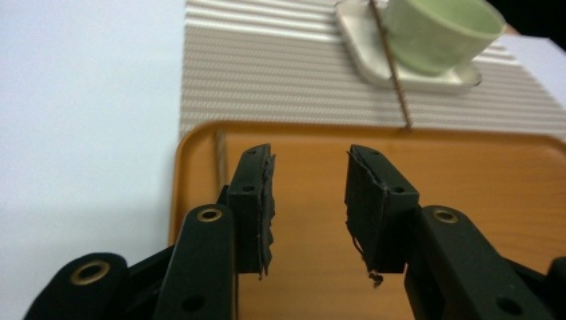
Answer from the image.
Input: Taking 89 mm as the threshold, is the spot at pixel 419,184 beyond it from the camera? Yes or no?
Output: Yes
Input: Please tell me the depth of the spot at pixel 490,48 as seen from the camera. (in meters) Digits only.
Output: 0.415
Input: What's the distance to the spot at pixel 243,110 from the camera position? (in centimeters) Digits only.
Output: 22.9
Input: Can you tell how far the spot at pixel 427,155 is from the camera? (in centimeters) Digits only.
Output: 24.2
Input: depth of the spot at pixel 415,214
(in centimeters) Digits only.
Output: 7.5
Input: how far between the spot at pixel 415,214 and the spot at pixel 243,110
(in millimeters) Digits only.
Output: 176
